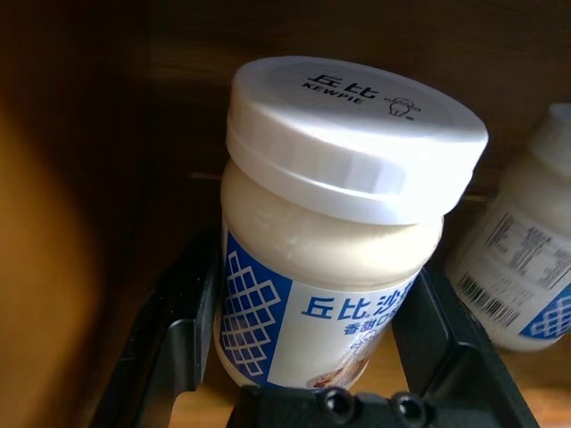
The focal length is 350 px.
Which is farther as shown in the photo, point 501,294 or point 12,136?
point 501,294

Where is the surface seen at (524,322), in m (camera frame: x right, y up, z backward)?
(0.094, -0.042, -0.136)

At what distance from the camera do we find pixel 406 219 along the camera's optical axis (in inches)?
2.40

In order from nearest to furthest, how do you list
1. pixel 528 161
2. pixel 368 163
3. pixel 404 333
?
pixel 368 163 < pixel 404 333 < pixel 528 161

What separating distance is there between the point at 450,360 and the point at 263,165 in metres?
0.053

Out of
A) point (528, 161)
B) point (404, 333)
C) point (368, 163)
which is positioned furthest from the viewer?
point (528, 161)

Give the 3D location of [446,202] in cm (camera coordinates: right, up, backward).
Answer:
(2.9, 0.2, -6.4)

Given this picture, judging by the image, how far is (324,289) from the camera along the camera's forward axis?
6.9 cm

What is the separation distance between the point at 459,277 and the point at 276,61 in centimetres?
12.3

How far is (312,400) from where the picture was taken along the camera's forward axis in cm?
6.0

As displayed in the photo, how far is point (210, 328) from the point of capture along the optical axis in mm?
82

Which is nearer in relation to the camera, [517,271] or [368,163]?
[368,163]

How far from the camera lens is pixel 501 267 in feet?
0.444

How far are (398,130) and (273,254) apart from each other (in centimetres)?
3.2

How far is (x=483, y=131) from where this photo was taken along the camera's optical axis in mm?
68

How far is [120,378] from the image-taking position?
0.194 feet

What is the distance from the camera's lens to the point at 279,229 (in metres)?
0.065

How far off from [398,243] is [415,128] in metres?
0.021

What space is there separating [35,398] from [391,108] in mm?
104

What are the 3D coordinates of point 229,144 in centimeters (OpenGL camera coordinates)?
(-1.1, 1.4, -6.8)

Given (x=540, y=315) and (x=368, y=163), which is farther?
(x=540, y=315)

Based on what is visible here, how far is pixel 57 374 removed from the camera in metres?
0.093
